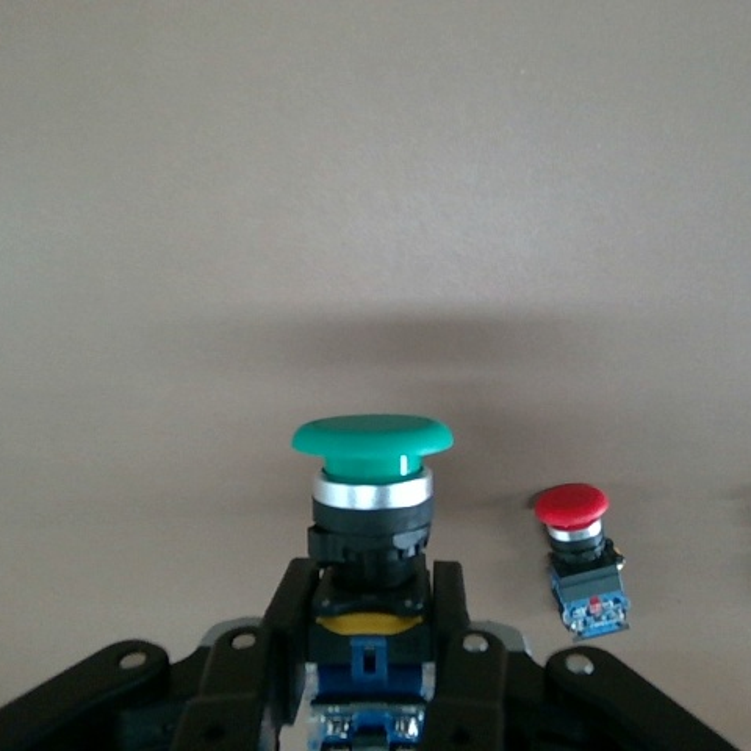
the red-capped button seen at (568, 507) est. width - 3.7 cm
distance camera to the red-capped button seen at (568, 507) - 31.5 cm
